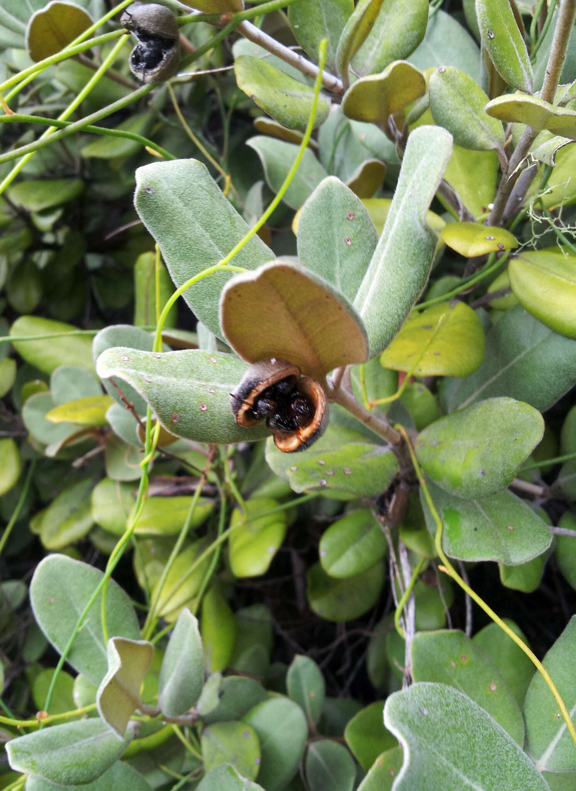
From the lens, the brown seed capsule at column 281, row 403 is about 18.7 cm away.
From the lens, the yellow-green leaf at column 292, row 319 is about 17.7 cm away.
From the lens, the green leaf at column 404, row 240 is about 19.1 cm away.
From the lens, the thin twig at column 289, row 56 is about 25.1 cm away.
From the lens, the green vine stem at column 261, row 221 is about 19.4 cm away.
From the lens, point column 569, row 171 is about 25.7 cm away.
